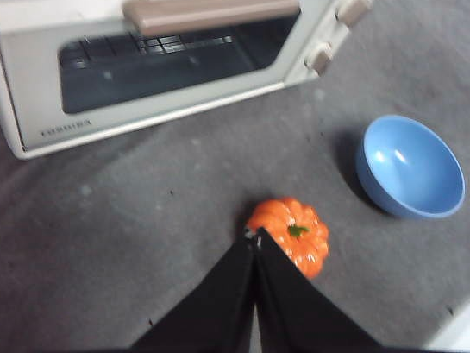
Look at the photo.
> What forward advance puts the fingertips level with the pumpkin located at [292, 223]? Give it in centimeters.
It's 21.3 cm.
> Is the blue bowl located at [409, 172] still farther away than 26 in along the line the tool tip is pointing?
no
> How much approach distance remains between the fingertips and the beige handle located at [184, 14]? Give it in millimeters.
Something like 161 mm.
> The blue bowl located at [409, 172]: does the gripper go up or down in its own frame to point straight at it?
Move the gripper down.
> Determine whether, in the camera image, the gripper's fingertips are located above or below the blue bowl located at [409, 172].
The gripper's fingertips appear below the blue bowl located at [409, 172] in the camera image.
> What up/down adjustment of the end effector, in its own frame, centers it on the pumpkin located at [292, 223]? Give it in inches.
Go 5.1 in down.
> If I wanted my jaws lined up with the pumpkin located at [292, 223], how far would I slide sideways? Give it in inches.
That's 1.4 in right.
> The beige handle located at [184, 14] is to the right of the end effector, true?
no
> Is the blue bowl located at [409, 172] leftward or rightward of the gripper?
The answer is right.
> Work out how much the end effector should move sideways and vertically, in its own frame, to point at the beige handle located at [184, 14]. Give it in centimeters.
Go 4.7 cm left and 6.3 cm up.
